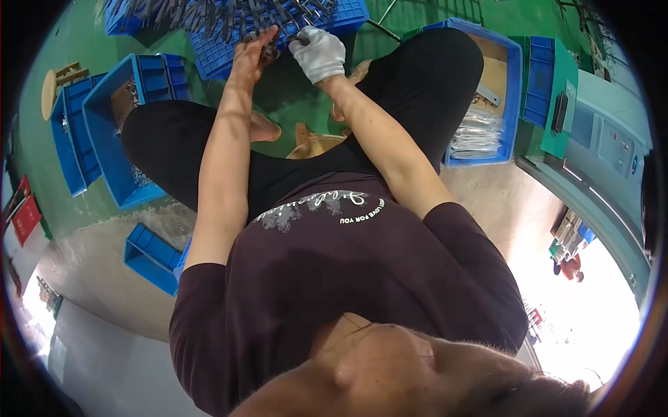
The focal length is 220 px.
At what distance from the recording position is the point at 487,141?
0.498 meters

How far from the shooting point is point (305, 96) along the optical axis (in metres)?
0.630

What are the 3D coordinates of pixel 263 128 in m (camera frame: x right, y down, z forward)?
(-0.195, -0.221, 0.575)

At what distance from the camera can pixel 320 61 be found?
0.977 ft

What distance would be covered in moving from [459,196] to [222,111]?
1.090 meters

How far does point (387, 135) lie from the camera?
30.9cm

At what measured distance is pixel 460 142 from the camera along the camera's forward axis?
495 millimetres

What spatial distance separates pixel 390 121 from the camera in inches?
12.12

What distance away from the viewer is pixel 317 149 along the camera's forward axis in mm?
487

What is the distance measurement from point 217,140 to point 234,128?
34 millimetres

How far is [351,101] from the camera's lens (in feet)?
1.045

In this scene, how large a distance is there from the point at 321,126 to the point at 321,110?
5.8 cm

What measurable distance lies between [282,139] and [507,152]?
76.3 centimetres

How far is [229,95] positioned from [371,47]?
1.728 ft

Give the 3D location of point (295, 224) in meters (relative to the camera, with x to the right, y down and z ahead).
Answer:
(-0.036, 0.020, 0.218)

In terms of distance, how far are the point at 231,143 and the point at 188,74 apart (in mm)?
519

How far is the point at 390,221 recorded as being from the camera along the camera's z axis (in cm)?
20.0

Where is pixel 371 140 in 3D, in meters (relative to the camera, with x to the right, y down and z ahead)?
(0.063, -0.100, 0.319)
